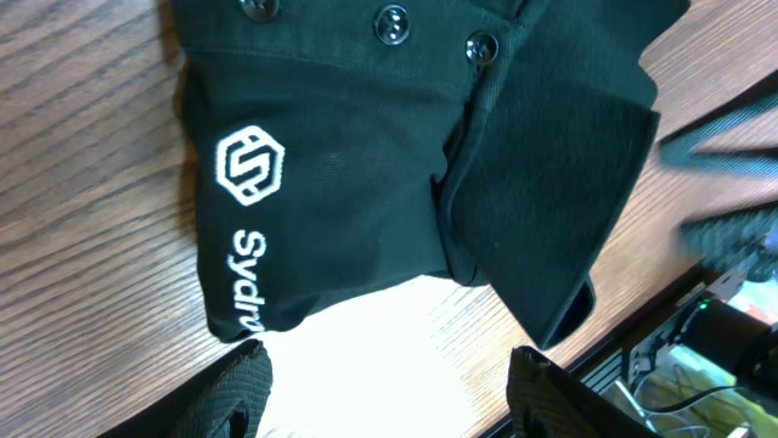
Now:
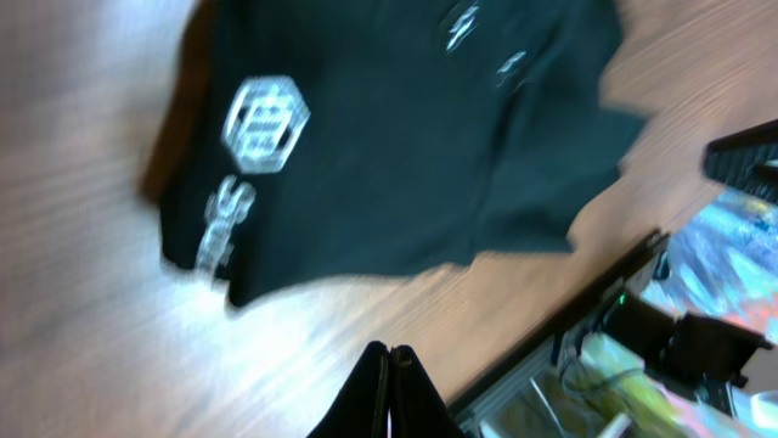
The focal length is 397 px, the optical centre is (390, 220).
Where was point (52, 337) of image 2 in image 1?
[116, 375]
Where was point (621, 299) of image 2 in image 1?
[703, 307]
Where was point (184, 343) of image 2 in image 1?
hidden
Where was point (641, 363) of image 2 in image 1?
[731, 380]
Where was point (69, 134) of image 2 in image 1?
[107, 214]
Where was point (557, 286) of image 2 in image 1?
[619, 297]
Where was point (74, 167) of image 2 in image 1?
[115, 239]
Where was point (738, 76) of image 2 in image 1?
out of view
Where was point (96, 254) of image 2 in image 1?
[141, 307]
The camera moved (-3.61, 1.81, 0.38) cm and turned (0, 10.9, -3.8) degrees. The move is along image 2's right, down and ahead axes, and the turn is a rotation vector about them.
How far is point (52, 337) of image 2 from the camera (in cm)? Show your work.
In image 1: (116, 375)
Lens distortion: small
With the camera's turn undone = (116, 375) rotated by (0, -10.9, 3.8) degrees = (-27, 378)
Parallax in x = -27 - 52 = -79 px
Pixels from centre = -27 - 390 = -417 px
Depth = (focal length · move right - pixels from centre · move ahead) / parallax = (397 · (-3.61) - (-417) · 0.38) / (-79) = (-1433.17 - (-158.46)) / (-79) = -1274.71 / (-79) = 16.1 cm
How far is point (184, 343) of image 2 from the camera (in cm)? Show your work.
In image 1: hidden, so can't triangulate
Depth ≈ 19.6 cm
